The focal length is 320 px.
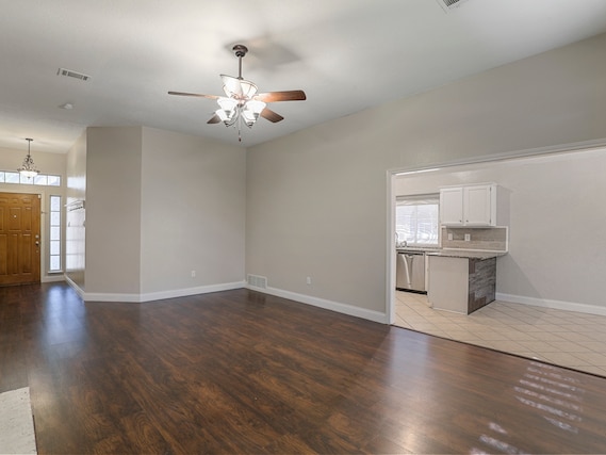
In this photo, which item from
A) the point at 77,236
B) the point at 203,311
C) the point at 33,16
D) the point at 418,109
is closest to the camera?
the point at 33,16

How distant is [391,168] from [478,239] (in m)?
3.23

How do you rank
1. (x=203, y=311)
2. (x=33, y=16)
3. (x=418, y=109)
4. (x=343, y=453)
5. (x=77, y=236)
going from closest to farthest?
(x=343, y=453)
(x=33, y=16)
(x=418, y=109)
(x=203, y=311)
(x=77, y=236)

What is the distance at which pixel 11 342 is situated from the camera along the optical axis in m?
3.44

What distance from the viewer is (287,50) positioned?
10.0 ft

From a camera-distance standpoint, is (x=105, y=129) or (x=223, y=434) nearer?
(x=223, y=434)

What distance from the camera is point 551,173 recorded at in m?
5.65

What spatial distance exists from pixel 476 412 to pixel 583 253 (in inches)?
179

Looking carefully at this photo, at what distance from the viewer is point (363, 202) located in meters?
4.72

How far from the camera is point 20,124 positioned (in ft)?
16.8

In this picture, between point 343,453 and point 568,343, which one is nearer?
point 343,453

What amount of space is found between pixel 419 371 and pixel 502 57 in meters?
3.23

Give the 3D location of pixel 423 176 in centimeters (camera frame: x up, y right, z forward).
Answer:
(114, 267, 715)

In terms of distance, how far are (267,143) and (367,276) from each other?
3355 millimetres

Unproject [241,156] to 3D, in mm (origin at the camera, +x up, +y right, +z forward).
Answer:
(1541, -1345, 6756)

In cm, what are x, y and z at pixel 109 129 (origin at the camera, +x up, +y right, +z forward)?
(170, -338, 534)

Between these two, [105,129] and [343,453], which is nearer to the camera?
[343,453]

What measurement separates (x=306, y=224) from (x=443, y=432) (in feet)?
12.6

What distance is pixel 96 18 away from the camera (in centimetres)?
254

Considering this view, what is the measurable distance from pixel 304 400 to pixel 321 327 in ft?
5.88

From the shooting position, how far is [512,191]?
19.9 ft

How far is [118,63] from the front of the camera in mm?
3250

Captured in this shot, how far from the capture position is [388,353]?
342 centimetres
